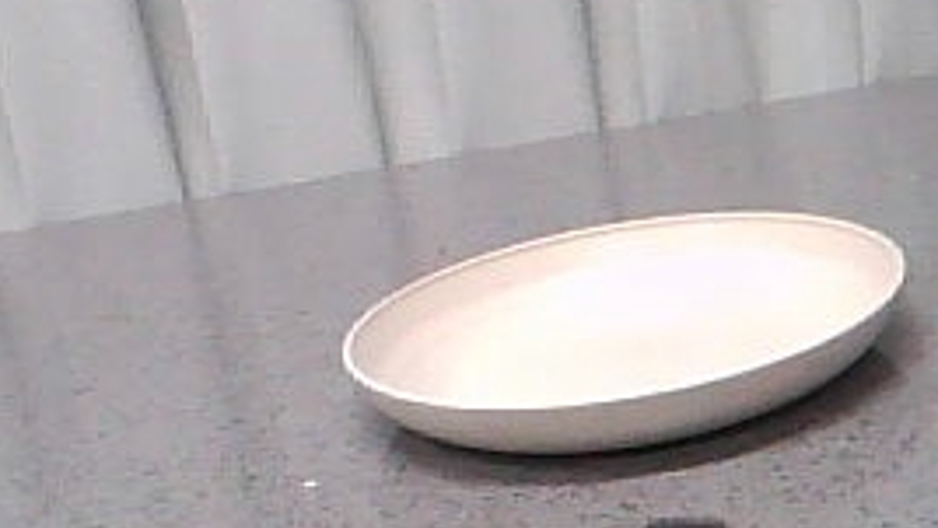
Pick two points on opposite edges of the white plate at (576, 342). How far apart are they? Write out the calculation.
Physical size ≈ 18.8 cm
Opposite edges: (354, 379), (896, 289)
Size in pixels = √((896 - 354)² + (379 - 289)²) = 549 px
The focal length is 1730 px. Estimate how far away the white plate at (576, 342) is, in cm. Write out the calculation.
Depth = focal length · physical size / size in pixels = 1730 · 18.8 / 549 = 59.2 cm
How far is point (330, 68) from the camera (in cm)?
102.4
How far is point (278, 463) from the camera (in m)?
0.584
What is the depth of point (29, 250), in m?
0.971
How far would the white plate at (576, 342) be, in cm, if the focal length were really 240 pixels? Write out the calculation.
Depth = focal length · physical size / size in pixels = 240 · 18.8 / 549 = 8.2 cm
